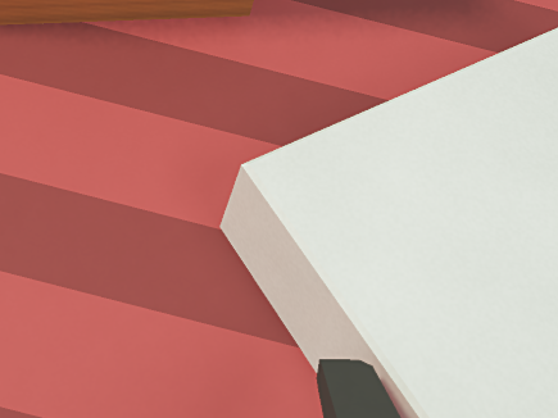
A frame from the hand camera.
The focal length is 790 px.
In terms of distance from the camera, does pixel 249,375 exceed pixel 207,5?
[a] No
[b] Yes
[a]
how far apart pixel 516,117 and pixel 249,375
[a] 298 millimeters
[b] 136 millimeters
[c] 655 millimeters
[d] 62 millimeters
[d]
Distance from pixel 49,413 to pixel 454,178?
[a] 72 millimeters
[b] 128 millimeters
[a]
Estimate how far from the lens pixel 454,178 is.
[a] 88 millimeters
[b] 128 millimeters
[b]
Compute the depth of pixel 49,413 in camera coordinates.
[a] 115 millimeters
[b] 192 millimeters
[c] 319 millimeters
[a]
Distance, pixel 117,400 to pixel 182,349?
13 millimeters.
